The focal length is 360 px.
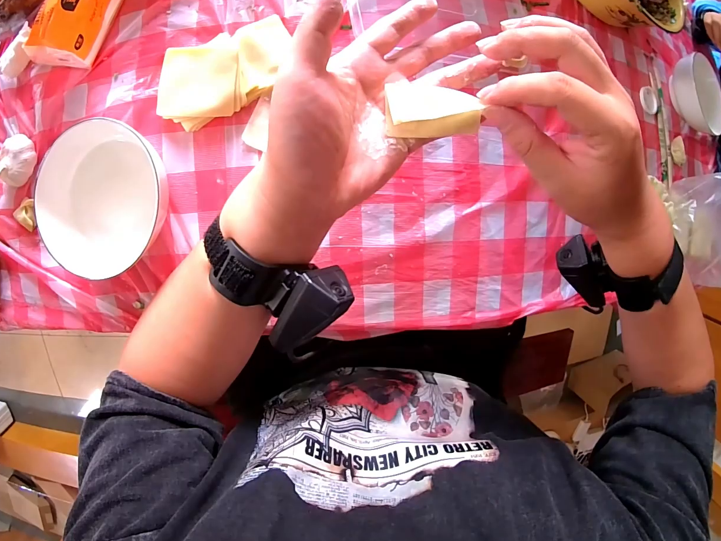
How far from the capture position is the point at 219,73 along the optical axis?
0.251m

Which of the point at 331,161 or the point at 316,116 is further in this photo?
the point at 331,161

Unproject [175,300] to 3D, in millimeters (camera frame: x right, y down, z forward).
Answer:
(-135, 23, 239)

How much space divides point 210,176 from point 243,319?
13.3cm

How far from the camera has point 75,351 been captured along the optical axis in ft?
3.228

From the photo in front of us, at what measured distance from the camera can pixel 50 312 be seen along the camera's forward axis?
0.287 m

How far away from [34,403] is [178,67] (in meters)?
1.680

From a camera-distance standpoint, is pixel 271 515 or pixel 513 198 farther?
pixel 513 198

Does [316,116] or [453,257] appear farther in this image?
[453,257]

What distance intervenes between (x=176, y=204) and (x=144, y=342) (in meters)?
0.125

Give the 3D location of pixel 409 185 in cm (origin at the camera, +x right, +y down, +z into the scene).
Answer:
(4.5, -7.7, 32.0)

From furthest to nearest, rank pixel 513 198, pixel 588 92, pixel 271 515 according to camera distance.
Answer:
pixel 513 198, pixel 271 515, pixel 588 92

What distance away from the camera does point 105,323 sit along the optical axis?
0.990ft

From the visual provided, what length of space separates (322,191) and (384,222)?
0.129m

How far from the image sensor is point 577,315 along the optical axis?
1251mm

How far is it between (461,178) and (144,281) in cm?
31.8

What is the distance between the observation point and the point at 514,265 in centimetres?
36.1

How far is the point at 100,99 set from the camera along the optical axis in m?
0.246

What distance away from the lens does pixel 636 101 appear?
0.339 meters

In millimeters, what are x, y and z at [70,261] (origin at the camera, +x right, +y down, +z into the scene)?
(-229, -7, 219)

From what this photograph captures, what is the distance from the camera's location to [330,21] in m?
0.152

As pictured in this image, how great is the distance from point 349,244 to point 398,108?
150mm

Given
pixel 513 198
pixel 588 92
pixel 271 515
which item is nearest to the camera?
pixel 588 92
